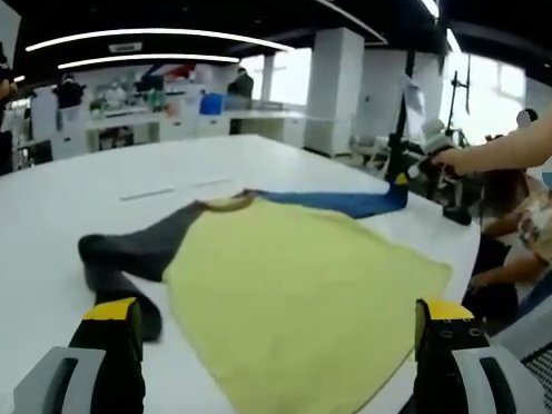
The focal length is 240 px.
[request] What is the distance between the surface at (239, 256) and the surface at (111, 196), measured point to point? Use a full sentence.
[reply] The surface at (239, 256) and the surface at (111, 196) sit about 0.4 meters from each other.
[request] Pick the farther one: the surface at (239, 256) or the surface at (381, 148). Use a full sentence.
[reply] Of the surface at (239, 256) and the surface at (381, 148), the one sitting further away is the surface at (381, 148).
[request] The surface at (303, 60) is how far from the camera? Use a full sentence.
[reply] The scene depth at the surface at (303, 60) is 4.7 meters.
